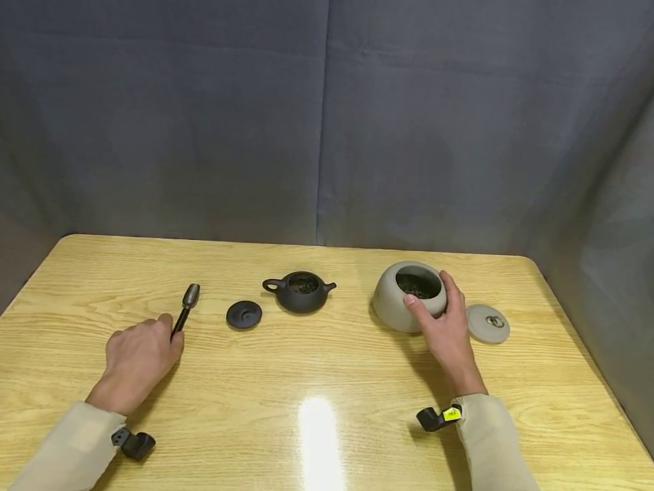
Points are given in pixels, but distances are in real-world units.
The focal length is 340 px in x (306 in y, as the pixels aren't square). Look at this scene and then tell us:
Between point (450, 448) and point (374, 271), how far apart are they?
0.335m

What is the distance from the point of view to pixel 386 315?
1.861 feet

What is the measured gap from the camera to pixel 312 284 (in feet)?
2.062

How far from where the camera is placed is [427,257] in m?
0.718

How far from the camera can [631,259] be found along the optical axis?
19.78 inches

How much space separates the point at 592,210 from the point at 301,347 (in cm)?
53.9

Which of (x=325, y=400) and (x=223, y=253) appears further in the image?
(x=223, y=253)

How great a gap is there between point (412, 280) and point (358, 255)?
0.432 feet

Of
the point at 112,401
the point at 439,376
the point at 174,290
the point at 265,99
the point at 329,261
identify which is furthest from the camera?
the point at 329,261

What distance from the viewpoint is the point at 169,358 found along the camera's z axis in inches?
18.31

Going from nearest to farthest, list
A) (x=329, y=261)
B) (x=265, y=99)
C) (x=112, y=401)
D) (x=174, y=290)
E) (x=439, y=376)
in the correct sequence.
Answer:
(x=112, y=401), (x=265, y=99), (x=439, y=376), (x=174, y=290), (x=329, y=261)

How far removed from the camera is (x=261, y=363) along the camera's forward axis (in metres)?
0.530

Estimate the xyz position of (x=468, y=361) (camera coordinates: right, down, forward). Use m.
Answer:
(0.196, 0.176, 0.471)

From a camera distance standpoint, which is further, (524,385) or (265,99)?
(524,385)

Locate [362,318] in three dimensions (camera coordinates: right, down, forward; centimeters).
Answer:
(6.4, 14.4, 60.8)

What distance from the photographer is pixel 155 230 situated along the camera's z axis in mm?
666

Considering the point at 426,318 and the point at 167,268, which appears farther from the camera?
the point at 167,268

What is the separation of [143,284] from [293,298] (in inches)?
10.73

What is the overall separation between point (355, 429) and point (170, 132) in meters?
0.547

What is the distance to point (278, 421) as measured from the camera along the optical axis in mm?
476

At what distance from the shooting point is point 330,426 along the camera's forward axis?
1.555 feet

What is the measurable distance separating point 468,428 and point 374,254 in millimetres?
376

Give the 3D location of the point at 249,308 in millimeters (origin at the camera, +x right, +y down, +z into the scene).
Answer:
(-130, 117, 577)
